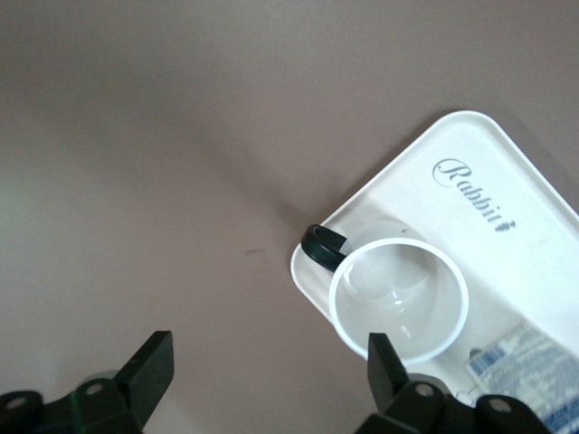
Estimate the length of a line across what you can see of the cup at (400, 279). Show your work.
Physical size ≈ 8.8 cm
Opposite edges: (329, 308), (450, 260)
Size in the image = √((450 - 329)² + (308 - 260)²) = 130 px
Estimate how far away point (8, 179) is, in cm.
36.2
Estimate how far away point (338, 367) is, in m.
0.353
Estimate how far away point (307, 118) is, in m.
0.310
